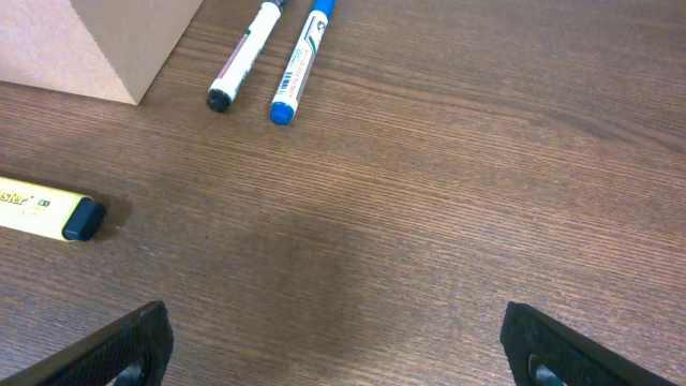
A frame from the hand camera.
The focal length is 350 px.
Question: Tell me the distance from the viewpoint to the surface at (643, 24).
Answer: 29.3 centimetres

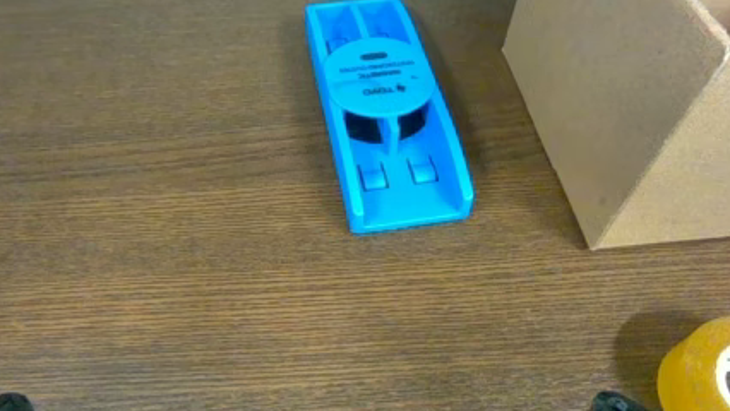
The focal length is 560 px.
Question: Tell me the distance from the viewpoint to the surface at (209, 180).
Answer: 25.8 centimetres

